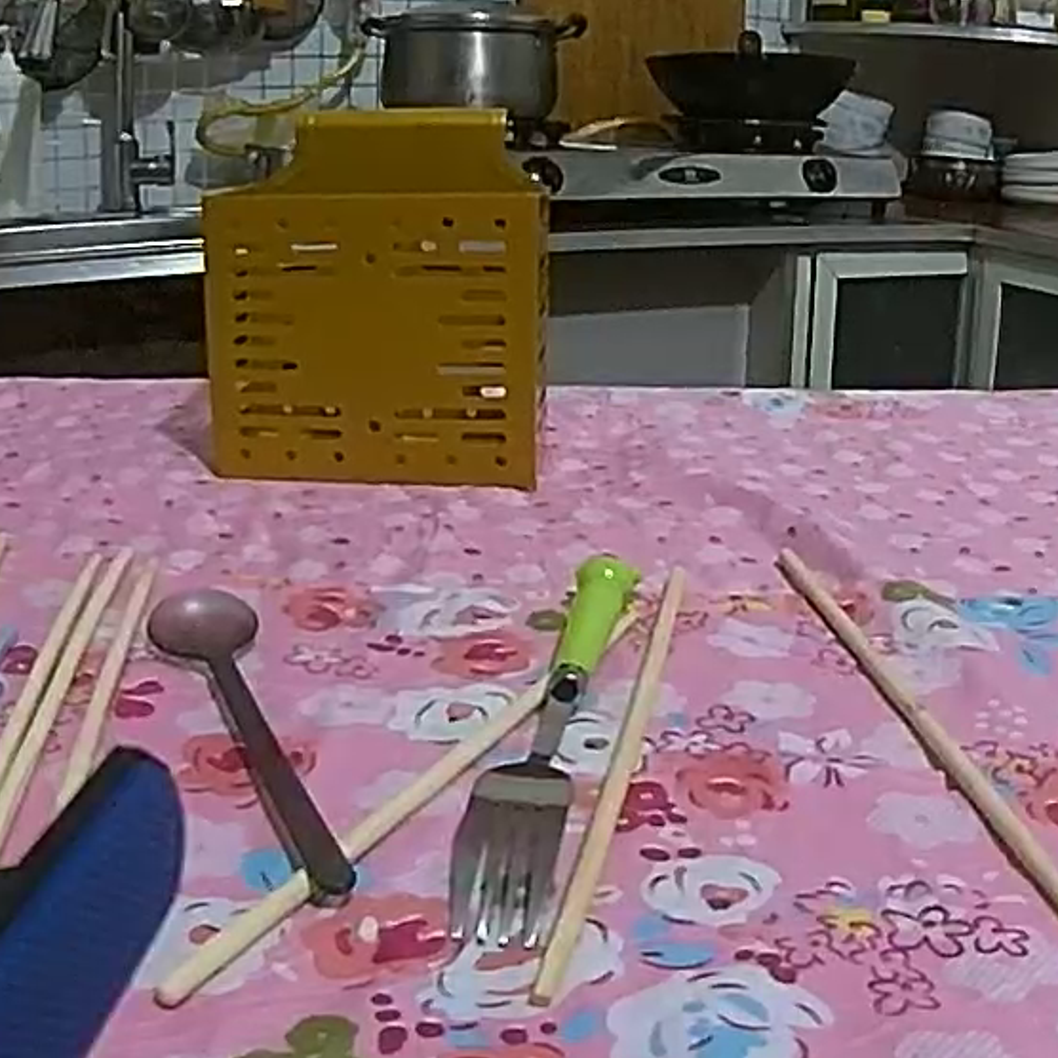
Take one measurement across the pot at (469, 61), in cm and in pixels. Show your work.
Physical size: about 24.4 cm
Edge pixels: (380, 52), (558, 77)
Size in pixels = sqrt((558 - 380)^2 + (77 - 52)^2) = 180 px
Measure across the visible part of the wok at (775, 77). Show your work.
Physical size: about 29.3 cm
Edge pixels: (651, 77), (849, 77)
Size in pixels = 849 - 651 = 198 px
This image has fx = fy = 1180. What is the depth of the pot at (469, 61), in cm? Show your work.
Distance = focal length * physical size / size in pixels = 1180 * 24.4 / 180 = 160.0 cm
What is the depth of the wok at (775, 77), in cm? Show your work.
Distance = focal length * physical size / size in pixels = 1180 * 29.3 / 198 = 174.6 cm
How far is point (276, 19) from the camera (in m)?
1.63
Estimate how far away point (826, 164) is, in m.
1.59
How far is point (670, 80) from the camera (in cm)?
169.3
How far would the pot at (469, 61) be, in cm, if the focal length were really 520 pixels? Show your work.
Distance = focal length * physical size / size in pixels = 520 * 24.4 / 180 = 70.5 cm
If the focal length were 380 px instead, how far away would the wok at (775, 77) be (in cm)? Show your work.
Distance = focal length * physical size / size in pixels = 380 * 29.3 / 198 = 56.2 cm
